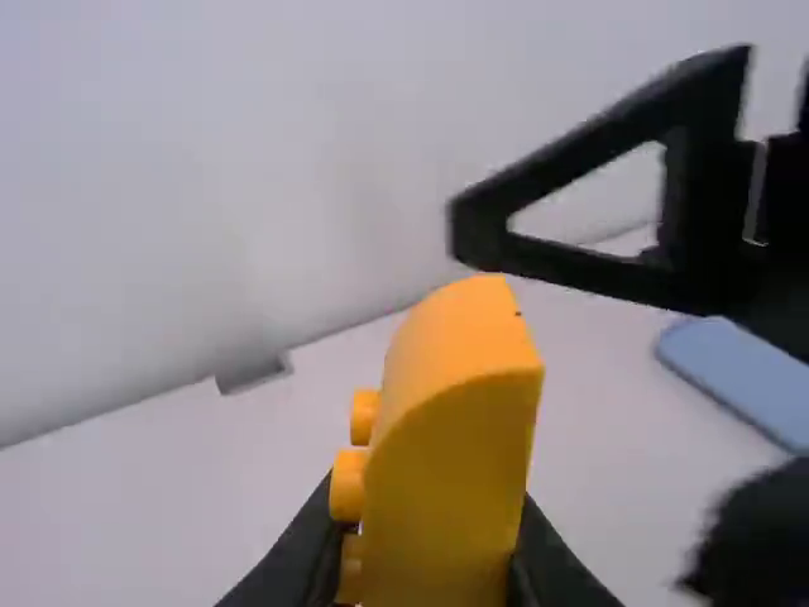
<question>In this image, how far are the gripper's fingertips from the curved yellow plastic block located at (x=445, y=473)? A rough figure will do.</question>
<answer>4 centimeters</answer>
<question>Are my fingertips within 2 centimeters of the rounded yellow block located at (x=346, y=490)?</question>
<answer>no</answer>
